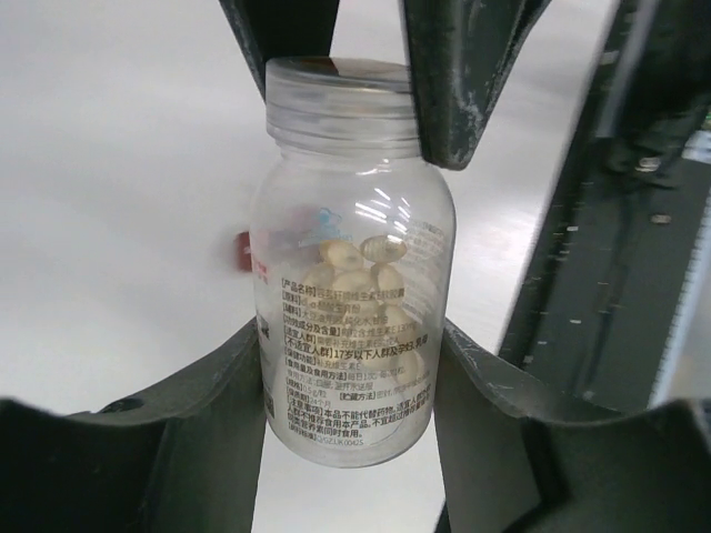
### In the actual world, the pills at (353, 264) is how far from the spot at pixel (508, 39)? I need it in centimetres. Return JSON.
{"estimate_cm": 5.2}

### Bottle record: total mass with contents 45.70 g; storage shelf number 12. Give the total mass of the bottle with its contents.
The bottle with its contents has a total mass of 45.70 g.

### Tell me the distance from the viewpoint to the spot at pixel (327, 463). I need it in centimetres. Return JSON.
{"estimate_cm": 11.8}

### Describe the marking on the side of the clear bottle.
It has many lines of small, dark printed Chinese text.

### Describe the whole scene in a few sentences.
Black gripper fingers surround a clear bottle with a translucent lid, which holds pale yellow softgel capsules and has Chinese text printed on its side. Behind it is a plain white surface with a small dark red object partly hidden by the bottle. On the right, a blurry black structure with metal fasteners is visible.

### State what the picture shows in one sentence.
A clear bottle of pale yellow capsules sits between black gripper fingers above a white surface.

